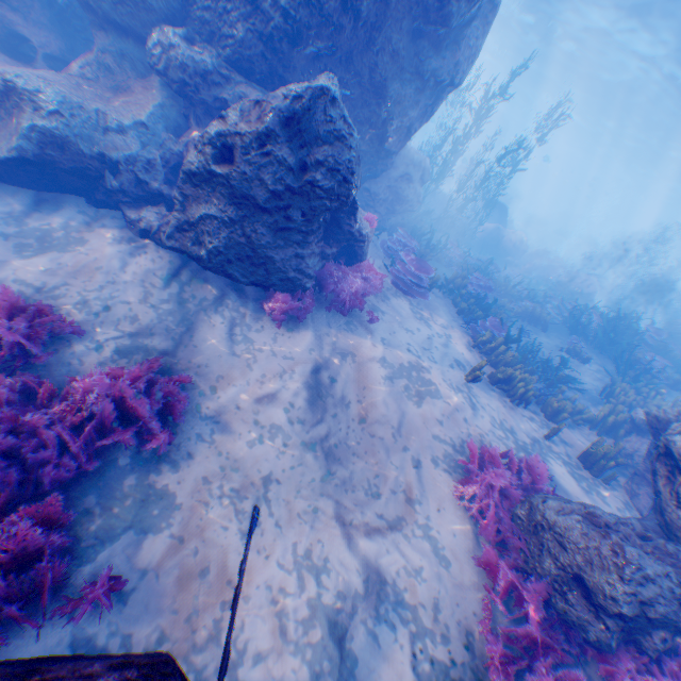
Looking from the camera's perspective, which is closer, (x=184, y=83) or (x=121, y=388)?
(x=121, y=388)

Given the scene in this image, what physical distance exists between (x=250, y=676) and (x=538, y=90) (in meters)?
52.4

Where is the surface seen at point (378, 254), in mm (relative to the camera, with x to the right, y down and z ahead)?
(1284, -2913, 11578)

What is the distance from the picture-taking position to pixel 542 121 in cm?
1731

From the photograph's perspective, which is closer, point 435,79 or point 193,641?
point 193,641

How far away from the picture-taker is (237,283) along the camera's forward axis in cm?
643

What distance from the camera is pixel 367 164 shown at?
10.3 m

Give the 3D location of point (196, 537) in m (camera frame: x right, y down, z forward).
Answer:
(-1.65, 2.25, 3.89)

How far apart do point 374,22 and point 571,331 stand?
1219 centimetres

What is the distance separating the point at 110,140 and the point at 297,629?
27.2 ft

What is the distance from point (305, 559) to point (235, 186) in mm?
5549

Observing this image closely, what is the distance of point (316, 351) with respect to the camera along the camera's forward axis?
22.1 ft

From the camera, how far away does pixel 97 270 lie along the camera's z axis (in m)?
6.05

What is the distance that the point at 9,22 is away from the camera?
761 centimetres

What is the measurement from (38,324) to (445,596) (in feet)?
21.8

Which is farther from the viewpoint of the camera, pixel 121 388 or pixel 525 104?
pixel 525 104

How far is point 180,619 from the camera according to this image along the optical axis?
333 cm

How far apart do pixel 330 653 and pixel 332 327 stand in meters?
5.15

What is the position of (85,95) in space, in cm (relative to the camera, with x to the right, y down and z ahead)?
(-512, -493, 684)

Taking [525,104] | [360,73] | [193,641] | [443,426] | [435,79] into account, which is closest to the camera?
[193,641]

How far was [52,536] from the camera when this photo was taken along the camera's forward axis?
9.88ft

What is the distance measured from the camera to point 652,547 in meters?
4.62

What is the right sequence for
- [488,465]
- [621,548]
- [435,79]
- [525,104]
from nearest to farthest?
[621,548] → [488,465] → [435,79] → [525,104]
